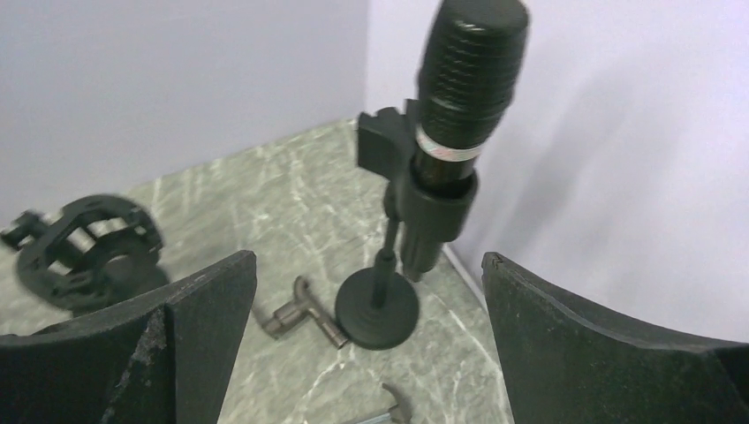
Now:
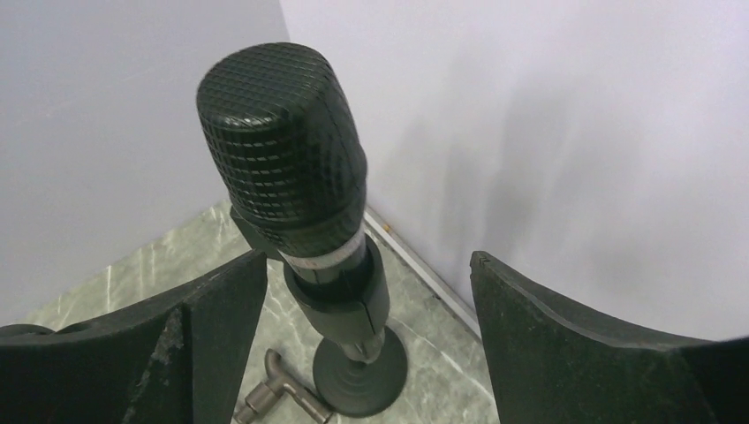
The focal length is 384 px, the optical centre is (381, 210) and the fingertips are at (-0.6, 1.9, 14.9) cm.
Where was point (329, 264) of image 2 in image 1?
[454, 159]
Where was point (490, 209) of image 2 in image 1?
[526, 191]
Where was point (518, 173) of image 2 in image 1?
[563, 156]
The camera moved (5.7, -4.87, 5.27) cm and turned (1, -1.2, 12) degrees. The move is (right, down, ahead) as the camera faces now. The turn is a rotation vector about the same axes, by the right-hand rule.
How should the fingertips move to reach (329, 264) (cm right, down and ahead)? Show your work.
Match in image 1: (454, 159)
Lens distortion: small
With the camera's turn undone = (454, 159) rotated by (-1, 1.2, -12) degrees = (451, 151)
Disparity in x = 451 − 329 = 122 px
Pixels from centre = 451 − 381 = 70 px
Depth = (focal length × move right − pixels from centre × move ahead) ÷ disparity = (384 × 5.7 − 70 × 5.27) ÷ 122 = (2188.8 − 368.9) ÷ 122 = 1819.9 ÷ 122 = 14.9 cm
Right of the camera = (x − centre x) × depth ÷ focal length = (329 − 381) × 14.9 ÷ 384 = -2.0 cm
Down from the camera = (y − centre y) × depth ÷ focal length = (264 − 210) × 14.9 ÷ 384 = 2.1 cm
Offset = (right, down, depth) − fingertips = (-2.0, 2.1, 14.9) − (-0.6, 1.9, 14.9) = (-1.4, 0.2, 0.0) cm
Between the fingers? yes
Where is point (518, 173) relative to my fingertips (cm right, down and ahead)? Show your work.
Match in image 1: (563, 156)
Lens distortion: small
With the camera's turn undone = (563, 156) rotated by (-1, 1.2, -12) degrees = (558, 125)
Disparity in y = 125 − 173 = -48 px
Pixels from centre = 125 − 210 = -85 px
Depth = (focal length × move down − pixels from centre × move ahead) ÷ disparity = (384 × (-4.87) − (-85) × 5.27) ÷ (-48) = (-1870.08 − (-447.95)) ÷ (-48) = -1422.13 ÷ (-48) = 29.6 cm
Right of the camera = (x − centre x) × depth ÷ focal length = (518 − 381) × 29.6 ÷ 384 = 10.6 cm
Down from the camera = (y − centre y) × depth ÷ focal length = (173 − 210) × 29.6 ÷ 384 = -2.9 cm
Offset = (right, down, depth) − fingertips = (10.6, -2.9, 29.6) − (-0.6, 1.9, 14.9) = (11.2, -4.8, 14.7) cm
Between the fingers? no
